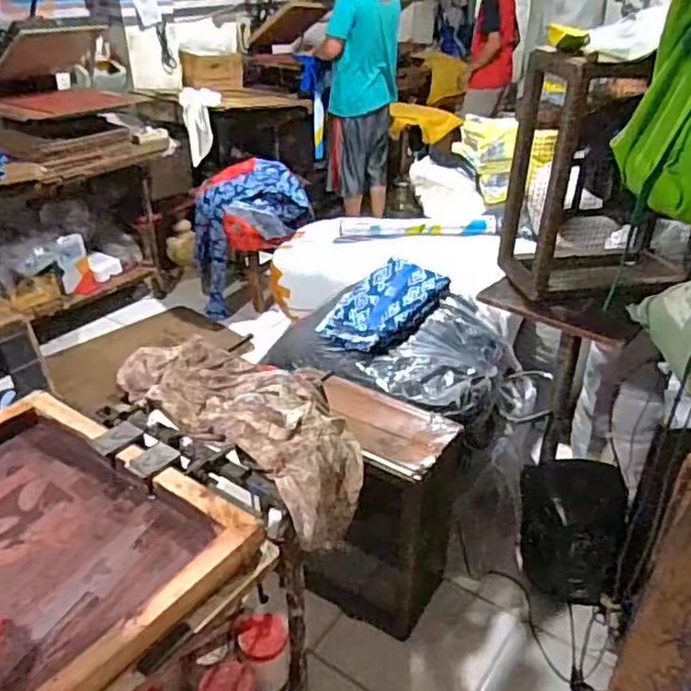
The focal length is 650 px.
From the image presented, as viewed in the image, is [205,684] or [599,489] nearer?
[205,684]

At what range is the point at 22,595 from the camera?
921 mm

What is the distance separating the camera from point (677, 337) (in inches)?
45.50

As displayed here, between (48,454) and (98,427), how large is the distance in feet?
0.311

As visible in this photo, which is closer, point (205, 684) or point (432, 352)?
point (205, 684)

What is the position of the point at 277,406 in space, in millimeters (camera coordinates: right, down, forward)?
(-126, 114, 1215)

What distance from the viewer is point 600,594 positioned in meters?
1.689

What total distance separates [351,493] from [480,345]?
84.5 centimetres

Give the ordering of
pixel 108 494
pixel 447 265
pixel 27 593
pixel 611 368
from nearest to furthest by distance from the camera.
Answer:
pixel 27 593 < pixel 108 494 < pixel 611 368 < pixel 447 265

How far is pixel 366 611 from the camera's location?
1705 millimetres

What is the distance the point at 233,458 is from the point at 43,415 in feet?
1.210

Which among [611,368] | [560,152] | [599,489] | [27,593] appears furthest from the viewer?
[611,368]

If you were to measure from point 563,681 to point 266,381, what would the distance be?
3.595 ft

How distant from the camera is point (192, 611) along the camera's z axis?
896 mm

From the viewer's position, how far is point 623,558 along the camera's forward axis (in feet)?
5.275

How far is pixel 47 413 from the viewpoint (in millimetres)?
1233

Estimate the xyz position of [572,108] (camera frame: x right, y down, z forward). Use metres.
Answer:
(0.518, -0.541, 1.463)

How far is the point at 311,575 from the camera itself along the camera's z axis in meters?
1.768

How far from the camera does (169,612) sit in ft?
2.830

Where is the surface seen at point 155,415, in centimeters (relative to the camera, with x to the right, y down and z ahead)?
(-37.0, 13.7, 127.4)

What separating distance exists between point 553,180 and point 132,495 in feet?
3.780

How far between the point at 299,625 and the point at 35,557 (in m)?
0.563
